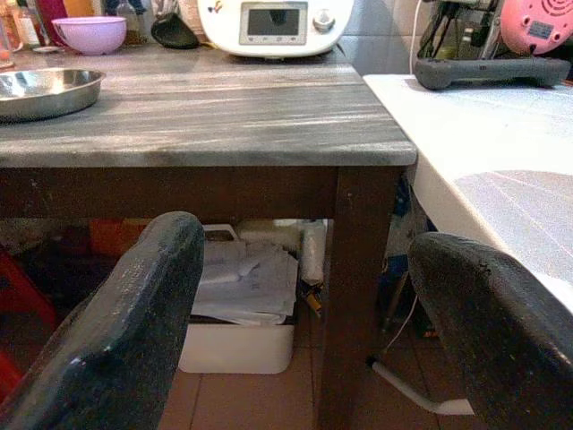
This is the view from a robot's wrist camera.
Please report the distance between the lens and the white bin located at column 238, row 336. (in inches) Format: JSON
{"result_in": 34.5}
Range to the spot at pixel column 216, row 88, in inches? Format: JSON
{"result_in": 20.4}
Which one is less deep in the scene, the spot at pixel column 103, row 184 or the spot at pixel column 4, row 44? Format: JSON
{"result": "spot at pixel column 103, row 184"}
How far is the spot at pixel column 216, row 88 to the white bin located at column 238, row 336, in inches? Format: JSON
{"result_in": 23.5}
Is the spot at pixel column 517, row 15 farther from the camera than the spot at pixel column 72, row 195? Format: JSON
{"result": true}
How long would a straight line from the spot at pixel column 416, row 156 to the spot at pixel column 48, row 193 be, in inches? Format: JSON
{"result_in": 14.2}
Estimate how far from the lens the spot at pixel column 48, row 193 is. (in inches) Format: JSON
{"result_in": 14.1}
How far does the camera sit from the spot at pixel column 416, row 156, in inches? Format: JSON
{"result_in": 13.3}
